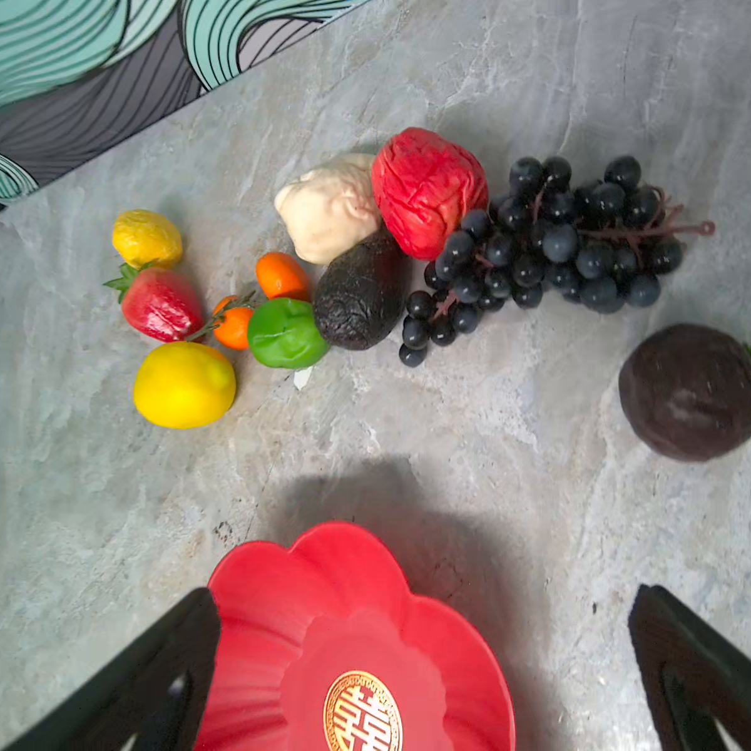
Turned upside down, would this picture show the small yellow fruit located at column 183, row 392 on the gripper's left?
(A) yes
(B) no
(B) no

Between the gold emblem located at column 363, row 723 and the small yellow fruit located at column 183, row 392, which would min() with key set to pixel x return, the gold emblem located at column 363, row 723 or the small yellow fruit located at column 183, row 392?
(A) the gold emblem
(B) the small yellow fruit
(B) the small yellow fruit

Turn the image a quarter turn counterclockwise. Which of the small yellow fruit located at column 183, row 392 or the gold emblem located at column 363, row 723 would then be further right?
(A) the gold emblem
(B) the small yellow fruit
(A) the gold emblem

